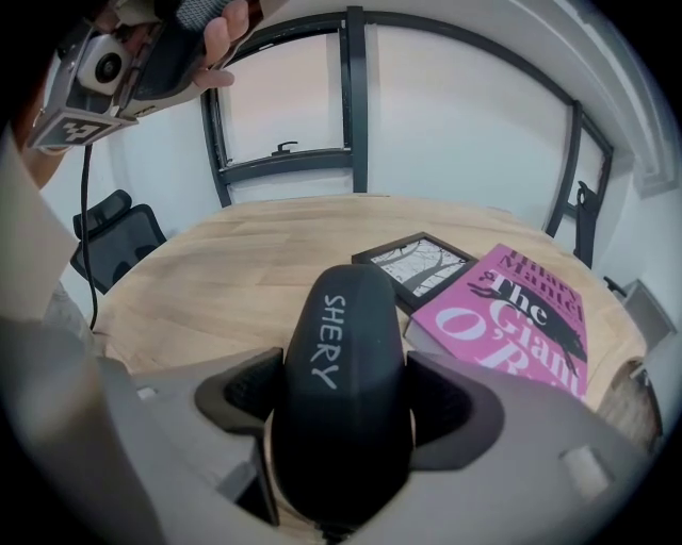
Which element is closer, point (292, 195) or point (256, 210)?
point (256, 210)

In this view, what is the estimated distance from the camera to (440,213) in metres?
0.403

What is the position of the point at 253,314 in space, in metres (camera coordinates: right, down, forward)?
(-0.092, 0.045, 0.150)

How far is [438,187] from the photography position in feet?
2.732

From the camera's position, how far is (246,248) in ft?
0.888

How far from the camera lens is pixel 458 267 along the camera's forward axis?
0.180 meters

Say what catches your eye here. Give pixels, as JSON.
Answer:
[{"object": "black glasses case", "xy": [341, 374]}, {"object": "pink book", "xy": [512, 314]}]

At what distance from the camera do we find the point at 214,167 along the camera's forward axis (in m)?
0.738

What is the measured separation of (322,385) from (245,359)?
0.043 meters

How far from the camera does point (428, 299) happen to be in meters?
0.138

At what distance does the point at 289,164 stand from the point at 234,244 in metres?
0.741

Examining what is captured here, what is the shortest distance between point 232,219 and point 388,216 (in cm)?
46.7

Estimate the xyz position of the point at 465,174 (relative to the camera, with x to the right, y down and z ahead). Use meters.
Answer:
(0.753, -0.596, 0.753)

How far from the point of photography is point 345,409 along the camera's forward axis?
2.38 inches

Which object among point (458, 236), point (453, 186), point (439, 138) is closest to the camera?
point (458, 236)

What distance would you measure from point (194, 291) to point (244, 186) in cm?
103.1

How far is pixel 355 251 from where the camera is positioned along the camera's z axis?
0.242 metres

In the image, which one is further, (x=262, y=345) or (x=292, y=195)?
(x=292, y=195)
